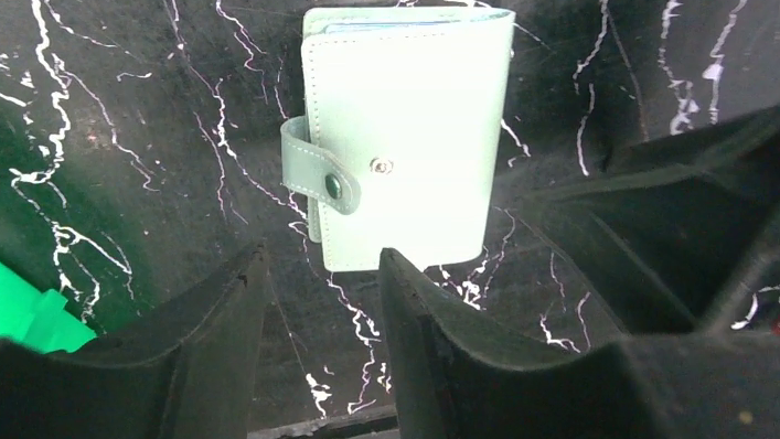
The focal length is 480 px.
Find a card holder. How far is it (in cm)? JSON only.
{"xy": [393, 140], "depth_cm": 18.2}
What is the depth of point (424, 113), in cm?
17.7
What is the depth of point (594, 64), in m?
0.191
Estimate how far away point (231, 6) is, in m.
0.172
